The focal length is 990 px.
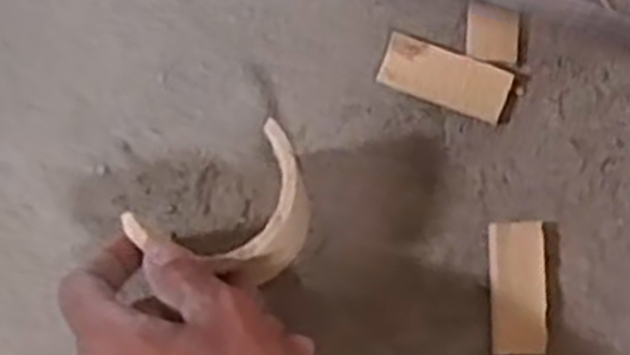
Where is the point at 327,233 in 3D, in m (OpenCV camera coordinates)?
(0.006, 0.027, 0.484)

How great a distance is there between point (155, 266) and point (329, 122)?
12.9 cm

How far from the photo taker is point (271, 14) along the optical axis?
0.52 meters

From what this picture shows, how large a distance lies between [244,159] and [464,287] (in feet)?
0.41

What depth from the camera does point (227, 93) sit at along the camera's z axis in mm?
515

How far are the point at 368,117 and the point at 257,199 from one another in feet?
0.23

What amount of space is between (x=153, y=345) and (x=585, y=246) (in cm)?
21.4

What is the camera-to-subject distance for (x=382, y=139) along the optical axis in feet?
1.63

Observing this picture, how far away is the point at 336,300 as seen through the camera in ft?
1.54

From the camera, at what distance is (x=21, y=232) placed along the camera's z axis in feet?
1.66

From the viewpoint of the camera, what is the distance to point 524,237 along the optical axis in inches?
18.42

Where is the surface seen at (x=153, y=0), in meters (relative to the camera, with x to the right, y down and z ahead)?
(-0.080, -0.089, 0.531)

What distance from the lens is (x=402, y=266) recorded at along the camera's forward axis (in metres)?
0.47

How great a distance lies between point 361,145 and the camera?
498mm

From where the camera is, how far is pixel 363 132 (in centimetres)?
49.8

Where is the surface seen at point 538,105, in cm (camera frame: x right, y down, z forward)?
(11.2, -3.7, 49.1)

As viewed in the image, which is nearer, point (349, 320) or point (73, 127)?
point (349, 320)

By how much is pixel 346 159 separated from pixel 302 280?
0.212 ft

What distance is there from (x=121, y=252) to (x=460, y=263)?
0.16m
